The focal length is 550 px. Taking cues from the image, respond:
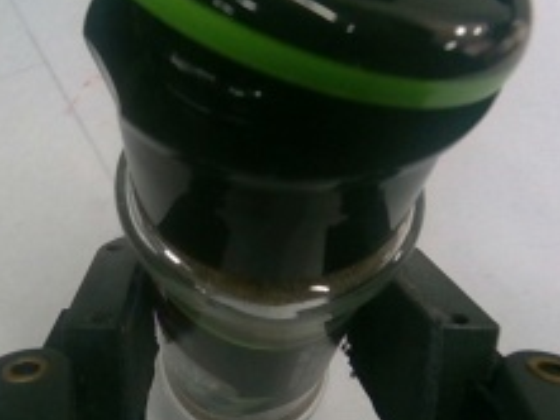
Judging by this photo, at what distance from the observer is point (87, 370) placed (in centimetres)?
6.6

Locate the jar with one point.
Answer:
(277, 196)

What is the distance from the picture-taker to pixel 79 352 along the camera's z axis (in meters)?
0.066

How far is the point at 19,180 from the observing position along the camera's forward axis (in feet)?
0.588

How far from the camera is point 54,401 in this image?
0.056m

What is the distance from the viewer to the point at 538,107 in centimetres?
21.9

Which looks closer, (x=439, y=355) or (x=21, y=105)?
(x=439, y=355)

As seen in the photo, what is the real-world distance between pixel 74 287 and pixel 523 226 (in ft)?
0.462

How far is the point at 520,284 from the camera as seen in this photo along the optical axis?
172 millimetres

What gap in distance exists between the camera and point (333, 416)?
14.3cm

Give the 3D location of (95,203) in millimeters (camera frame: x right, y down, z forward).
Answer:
(-61, -2, 176)

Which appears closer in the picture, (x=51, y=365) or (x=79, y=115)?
(x=51, y=365)

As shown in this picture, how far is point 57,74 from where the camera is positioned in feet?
0.695

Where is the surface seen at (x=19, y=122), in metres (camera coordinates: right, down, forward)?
(-0.097, -0.033, 0.195)

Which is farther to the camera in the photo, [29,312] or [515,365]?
[29,312]

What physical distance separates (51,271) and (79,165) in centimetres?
4.3

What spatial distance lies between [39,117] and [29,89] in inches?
0.65

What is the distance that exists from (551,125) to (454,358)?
16.7 cm
